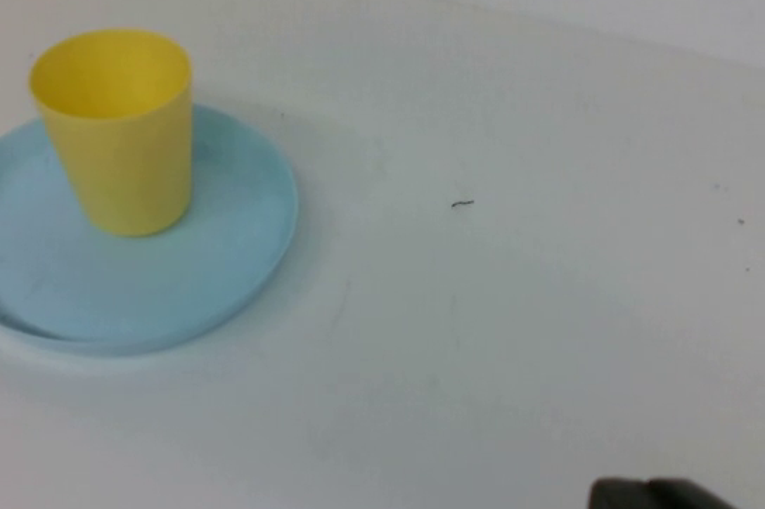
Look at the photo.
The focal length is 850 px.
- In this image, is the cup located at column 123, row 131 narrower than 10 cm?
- yes
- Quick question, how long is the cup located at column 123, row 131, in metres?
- 0.101 m end to end.
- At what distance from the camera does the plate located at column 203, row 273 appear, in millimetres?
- The depth is 440 mm.
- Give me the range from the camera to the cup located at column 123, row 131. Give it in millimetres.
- I'd say 388 mm.
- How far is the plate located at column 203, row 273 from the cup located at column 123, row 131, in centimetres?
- Straight line: 8.7 cm.
